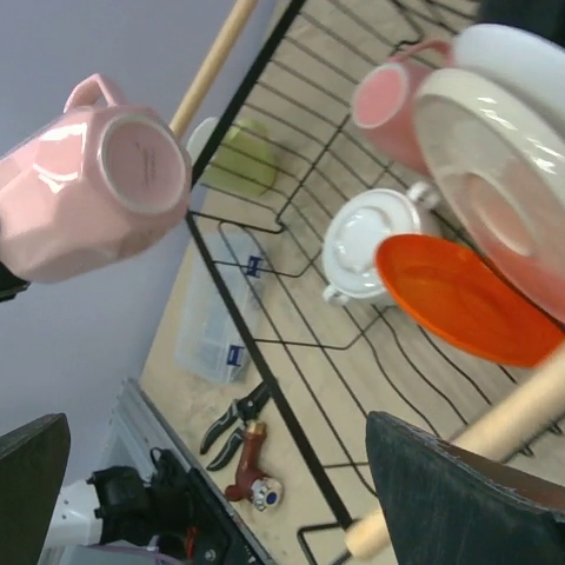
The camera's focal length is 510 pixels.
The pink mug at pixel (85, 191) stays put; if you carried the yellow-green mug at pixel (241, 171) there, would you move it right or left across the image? Left.
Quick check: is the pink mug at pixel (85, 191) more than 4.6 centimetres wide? Yes.
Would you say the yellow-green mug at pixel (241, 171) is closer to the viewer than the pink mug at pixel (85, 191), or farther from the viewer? Farther.
